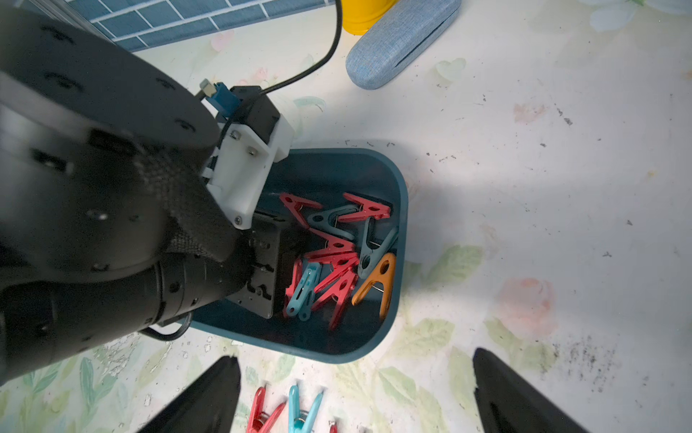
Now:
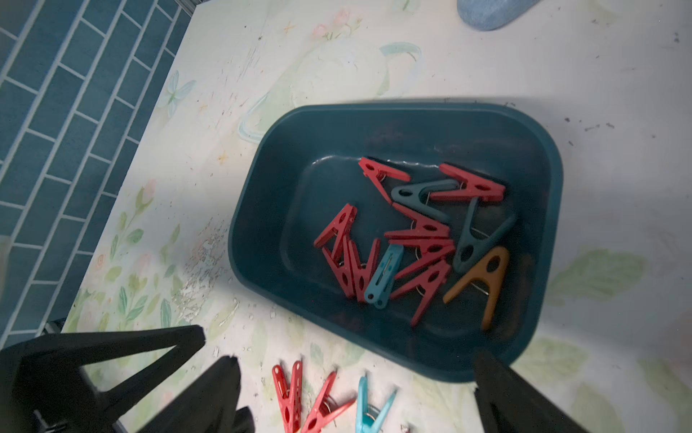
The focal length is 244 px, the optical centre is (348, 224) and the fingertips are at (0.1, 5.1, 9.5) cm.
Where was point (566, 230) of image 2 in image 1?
[433, 234]
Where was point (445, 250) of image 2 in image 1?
[351, 262]
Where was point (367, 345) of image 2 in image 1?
[296, 353]
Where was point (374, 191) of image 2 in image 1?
[293, 220]
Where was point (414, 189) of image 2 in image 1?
[324, 215]
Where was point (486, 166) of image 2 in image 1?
[375, 191]
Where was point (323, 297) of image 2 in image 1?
[255, 320]
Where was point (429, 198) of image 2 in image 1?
[337, 221]
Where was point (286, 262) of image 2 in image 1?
[220, 296]
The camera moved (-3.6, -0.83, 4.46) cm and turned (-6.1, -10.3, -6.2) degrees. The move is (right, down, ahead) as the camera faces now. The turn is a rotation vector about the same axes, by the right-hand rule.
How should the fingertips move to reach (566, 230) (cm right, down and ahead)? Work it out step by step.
Match in image 1: (433, 234)
Lens distortion: small
Corrected for the turn = (433, 234) rotated by (6.1, 10.3, 6.2) degrees = (486, 220)
Parallax in x = 486 - 566 = -80 px
Pixels from centre = 486 - 348 = 138 px
Depth = (focal length × move right - pixels from centre × move ahead) / parallax = (244 × (-3.6) - 138 × 4.46) / (-80) = (-878.4 - 615.48) / (-80) = -1493.88 / (-80) = 18.7 cm
Right of the camera = (x - centre x) × depth / focal length = (566 - 348) × 18.7 / 244 = 16.7 cm
Down from the camera = (y - centre y) × depth / focal length = (230 - 224) × 18.7 / 244 = 0.5 cm
From the fingertips = (right, down, depth) - fingertips = (16.7, 0.5, 18.7) - (0.1, 5.1, 9.5) = (16.6, -4.6, 9.2) cm
Between the fingers? no
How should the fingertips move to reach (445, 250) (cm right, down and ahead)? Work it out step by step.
Match in image 1: (351, 262)
Lens distortion: small
Corrected for the turn = (351, 262) rotated by (6.1, 10.3, 6.2) degrees = (392, 239)
Parallax in x = 392 - 445 = -53 px
Pixels from centre = 392 - 348 = 44 px
Depth = (focal length × move right - pixels from centre × move ahead) / parallax = (244 × (-3.6) - 44 × 4.46) / (-53) = (-878.4 - 196.24) / (-53) = -1074.64 / (-53) = 20.3 cm
Right of the camera ≈ 8.0 cm
Down from the camera ≈ 2.0 cm
From the fingertips = (right, down, depth) - fingertips = (8.0, 2.0, 20.3) - (0.1, 5.1, 9.5) = (7.9, -3.1, 10.8) cm
Between the fingers? no
